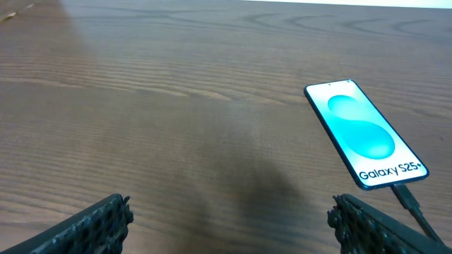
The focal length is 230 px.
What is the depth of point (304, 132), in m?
0.276
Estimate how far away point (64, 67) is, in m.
0.373
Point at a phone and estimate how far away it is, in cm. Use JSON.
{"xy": [383, 164], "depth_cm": 23.6}
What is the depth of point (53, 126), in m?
0.288
